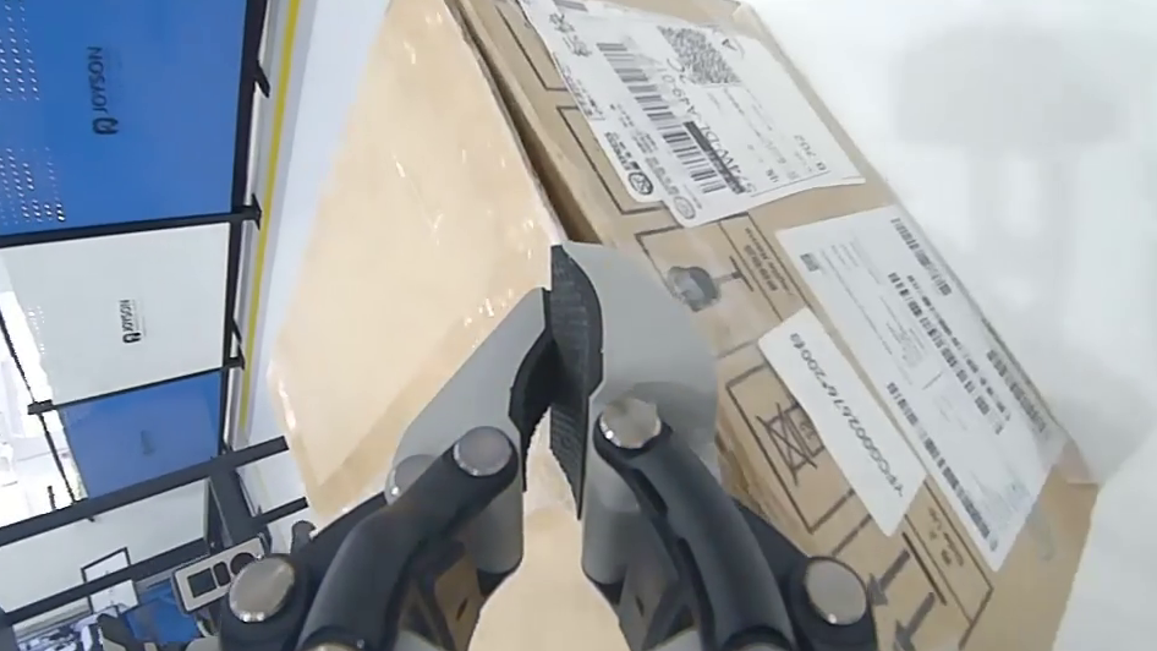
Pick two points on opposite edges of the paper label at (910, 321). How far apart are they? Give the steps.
Actual span: about 10.4 cm
Opposite edges: (842, 216), (1031, 508)
Span in pixels = sqrt((1031 - 842)^2 + (508 - 216)^2) = 348 px
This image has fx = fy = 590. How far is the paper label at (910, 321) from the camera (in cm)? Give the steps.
Depth = focal length * actual span / span in pixels = 590 * 10.4 / 348 = 17.6 cm
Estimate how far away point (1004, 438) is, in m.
0.18
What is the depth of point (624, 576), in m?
0.09
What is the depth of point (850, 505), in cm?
13.2
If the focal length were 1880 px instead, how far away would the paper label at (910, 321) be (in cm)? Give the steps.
Depth = focal length * actual span / span in pixels = 1880 * 10.4 / 348 = 56.2 cm
